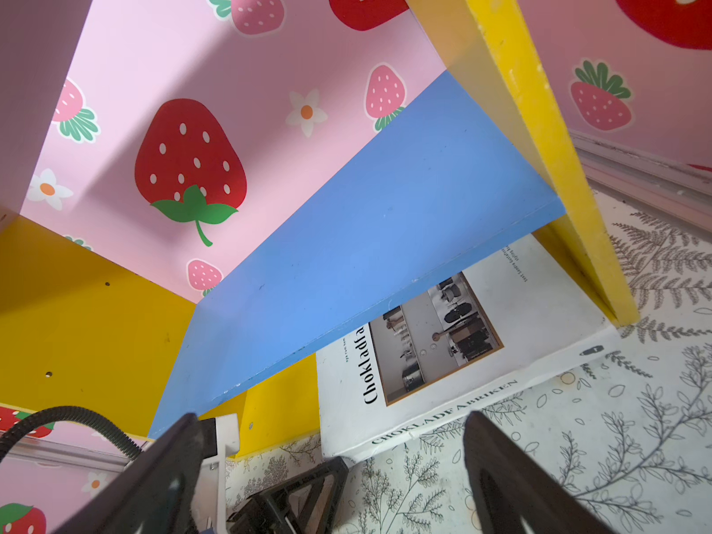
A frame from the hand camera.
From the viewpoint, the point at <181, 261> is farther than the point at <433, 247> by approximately 34.1 centimetres.
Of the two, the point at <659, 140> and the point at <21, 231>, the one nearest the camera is the point at <659, 140>.
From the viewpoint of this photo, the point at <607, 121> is 31.9 centimetres away.
